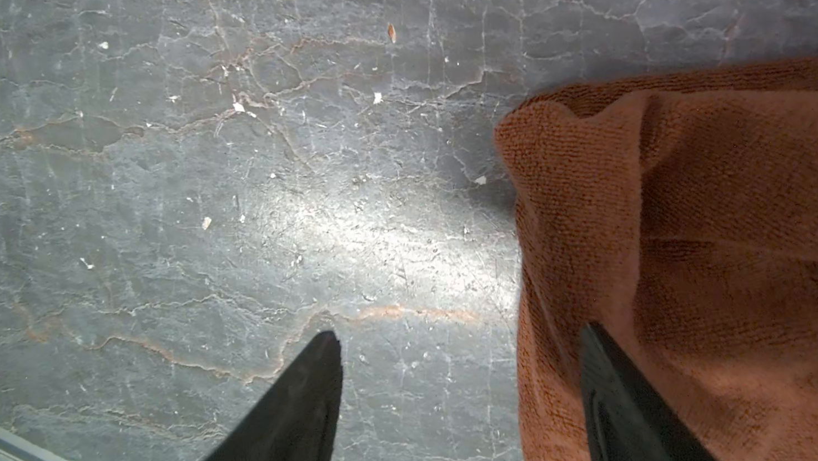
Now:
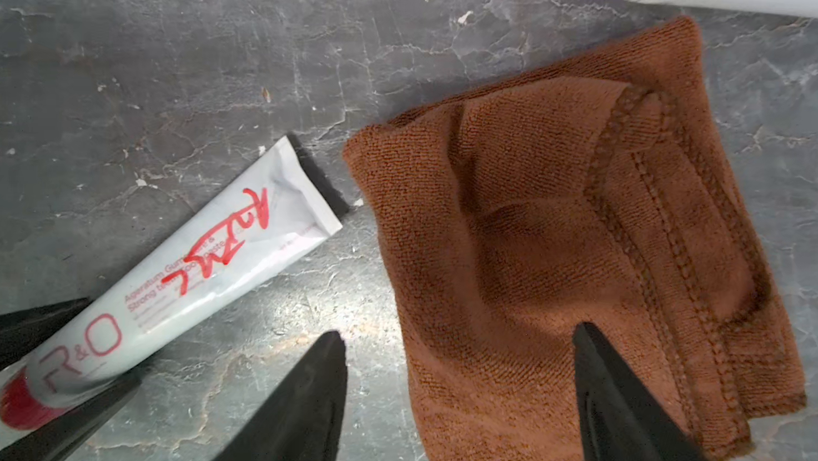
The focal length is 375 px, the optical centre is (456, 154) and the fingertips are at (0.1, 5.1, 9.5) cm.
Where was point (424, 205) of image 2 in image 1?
[608, 225]
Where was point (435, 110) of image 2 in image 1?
[625, 99]
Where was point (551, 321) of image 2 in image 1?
[715, 379]
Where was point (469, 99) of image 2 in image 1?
[668, 92]
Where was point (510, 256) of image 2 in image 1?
[682, 295]
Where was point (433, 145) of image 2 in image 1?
[629, 149]
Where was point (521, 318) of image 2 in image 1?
[682, 369]
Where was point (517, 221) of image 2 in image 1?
[698, 255]
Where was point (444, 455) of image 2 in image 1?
out of view
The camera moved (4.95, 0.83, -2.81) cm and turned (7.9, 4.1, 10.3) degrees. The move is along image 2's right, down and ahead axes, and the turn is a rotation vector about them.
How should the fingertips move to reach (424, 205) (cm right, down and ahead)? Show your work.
Match in image 1: (608, 225)
Lens distortion: small
With the camera's turn undone = (608, 225) rotated by (-7.9, -4.1, -10.3) degrees = (597, 251)
Disparity in x = 597 - 424 = 173 px
Pixels from centre = 597 - 456 = 141 px
Depth = (focal length * move right - pixels from centre * move ahead) / disparity = (375 * 4.95 - 141 * (-2.81)) / 173 = (1856.25 - (-396.21)) / 173 = 2252.46 / 173 = 13.0 cm
Right of the camera: about -1.1 cm
Down from the camera: about 1.6 cm
Offset = (right, down, depth) - fingertips = (-1.1, 1.6, 13.0) - (0.1, 5.1, 9.5) = (-1.2, -3.5, 3.5) cm
If I closed now, would that point be between the fingertips? no
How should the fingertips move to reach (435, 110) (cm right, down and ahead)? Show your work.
Match in image 1: (625, 99)
Lens distortion: small
With the camera's turn undone = (625, 99) rotated by (-7.9, -4.1, -10.3) degrees = (584, 126)
Disparity in x = 584 - 435 = 149 px
Pixels from centre = 584 - 456 = 128 px
Depth = (focal length * move right - pixels from centre * move ahead) / disparity = (375 * 4.95 - 128 * (-2.81)) / 149 = (1856.25 - (-359.68)) / 149 = 2215.93 / 149 = 14.9 cm
Right of the camera: about -0.9 cm
Down from the camera: about -1.6 cm
Offset = (right, down, depth) - fingertips = (-0.9, -1.6, 14.9) - (0.1, 5.1, 9.5) = (-1.0, -6.7, 5.4) cm
If I closed now, would that point be between the fingertips? no
